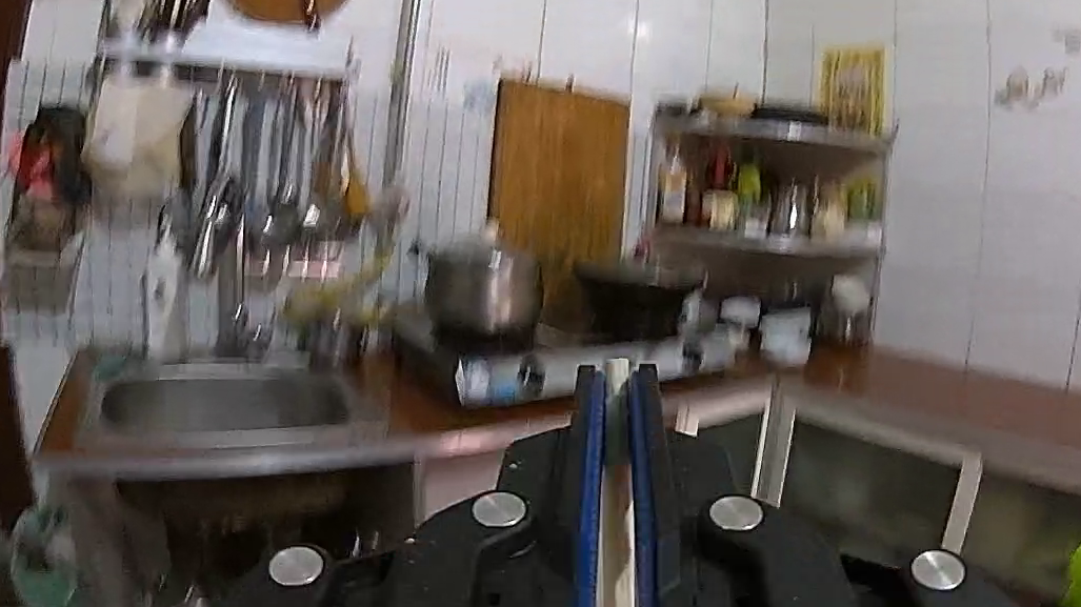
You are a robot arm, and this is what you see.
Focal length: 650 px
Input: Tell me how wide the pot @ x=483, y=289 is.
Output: approx. 235 mm
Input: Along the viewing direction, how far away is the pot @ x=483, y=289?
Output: approx. 1235 mm
